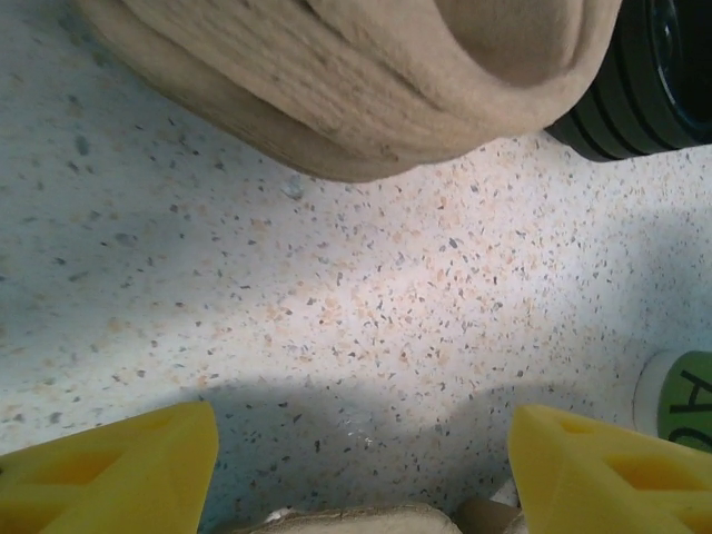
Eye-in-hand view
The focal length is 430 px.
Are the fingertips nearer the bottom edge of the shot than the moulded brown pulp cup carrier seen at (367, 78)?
yes
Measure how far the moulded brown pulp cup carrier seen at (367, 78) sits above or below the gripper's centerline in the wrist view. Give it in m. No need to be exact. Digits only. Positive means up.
+0.07
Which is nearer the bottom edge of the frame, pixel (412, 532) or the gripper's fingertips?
pixel (412, 532)
